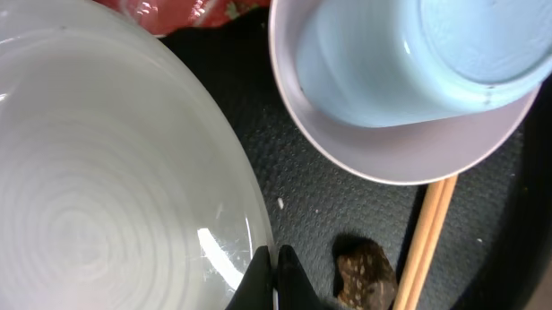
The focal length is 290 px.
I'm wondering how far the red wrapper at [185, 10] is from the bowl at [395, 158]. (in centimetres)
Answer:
12.2 centimetres
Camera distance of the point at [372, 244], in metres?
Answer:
0.177 metres
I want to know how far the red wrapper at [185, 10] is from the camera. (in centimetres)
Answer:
14.1 centimetres
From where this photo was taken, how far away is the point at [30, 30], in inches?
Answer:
4.8 inches
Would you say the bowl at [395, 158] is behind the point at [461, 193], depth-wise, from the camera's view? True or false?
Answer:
false
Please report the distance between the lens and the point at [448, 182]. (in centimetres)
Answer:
16.9 centimetres
